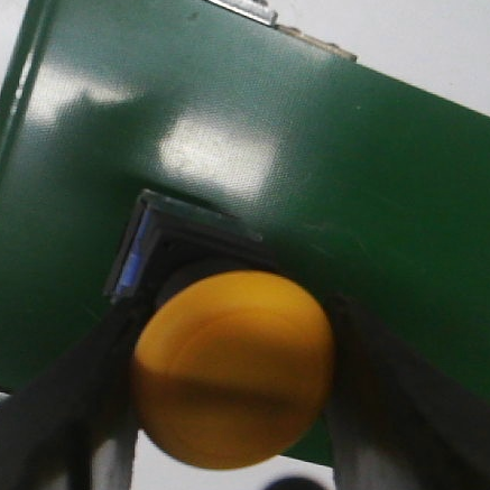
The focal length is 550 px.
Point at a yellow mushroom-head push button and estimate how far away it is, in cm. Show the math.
Pixel: (231, 370)
Edge pixels: (131, 370), (332, 370)
Span in the image = 332 - 131 = 201 px
Actual span ≈ 3.9 cm
Depth = focal length · actual span / span in the image = 550 · 3.9 / 201 = 10.7 cm
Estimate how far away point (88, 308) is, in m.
0.192
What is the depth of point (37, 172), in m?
0.183
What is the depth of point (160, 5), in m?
0.183
